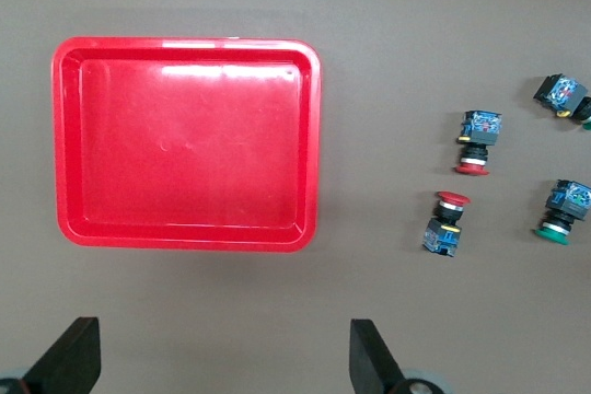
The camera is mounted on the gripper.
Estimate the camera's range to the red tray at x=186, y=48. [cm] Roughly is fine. 52 cm.
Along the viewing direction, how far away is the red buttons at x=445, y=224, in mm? 540 mm.
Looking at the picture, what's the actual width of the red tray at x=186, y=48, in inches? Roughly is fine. 13 in.
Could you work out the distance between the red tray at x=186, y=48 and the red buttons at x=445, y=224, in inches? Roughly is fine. 16 in.
